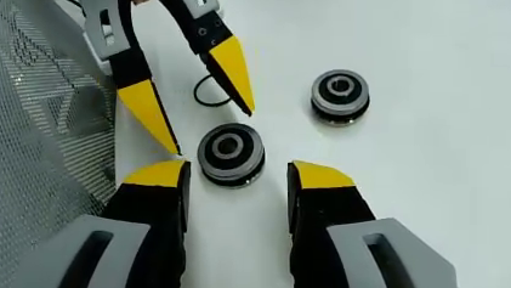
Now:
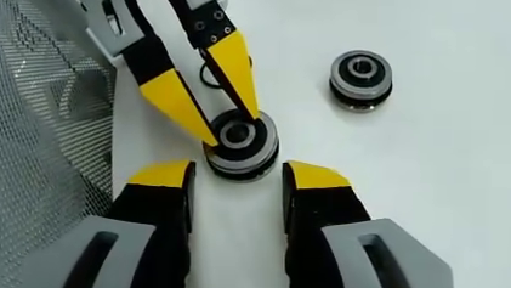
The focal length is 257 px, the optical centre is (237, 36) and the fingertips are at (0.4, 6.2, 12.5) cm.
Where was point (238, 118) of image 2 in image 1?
[229, 131]
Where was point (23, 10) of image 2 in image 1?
[24, 29]
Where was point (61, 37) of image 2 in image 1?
[60, 55]
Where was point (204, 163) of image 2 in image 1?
[198, 171]
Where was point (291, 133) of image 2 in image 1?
[277, 145]
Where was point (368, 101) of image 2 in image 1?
[346, 116]
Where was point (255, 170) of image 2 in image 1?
[243, 177]
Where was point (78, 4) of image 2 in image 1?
[76, 21]
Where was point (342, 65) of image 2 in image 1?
[322, 84]
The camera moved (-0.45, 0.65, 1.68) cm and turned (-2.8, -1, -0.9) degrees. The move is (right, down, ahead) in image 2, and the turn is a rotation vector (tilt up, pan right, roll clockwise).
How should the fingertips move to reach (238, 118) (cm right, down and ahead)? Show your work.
In image 1: (229, 131)
Lens distortion: small
Corrected for the turn = (229, 131) rotated by (2.8, 1, 0.9) degrees = (232, 117)
Shift in x = 232 - 238 = -6 px, too small to triangulate
Estimated depth ≈ 13.9 cm
Right of the camera ≈ 0.0 cm
Down from the camera ≈ 4.6 cm
From the fingertips = (right, down, depth) - fingertips = (0.0, 4.6, 13.9) - (0.4, 6.2, 12.5) = (-0.4, -1.6, 1.4) cm
Between the fingers? maybe
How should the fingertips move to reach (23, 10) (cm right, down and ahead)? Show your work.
In image 1: (24, 29)
Lens distortion: too large to triangulate
Estimated depth ≈ 17.8 cm
Right of the camera ≈ -20.0 cm
Down from the camera ≈ -2.5 cm
From the fingertips = (right, down, depth) - fingertips = (-20.0, -2.5, 17.8) - (0.4, 6.2, 12.5) = (-20.4, -8.7, 5.3) cm
Between the fingers? no
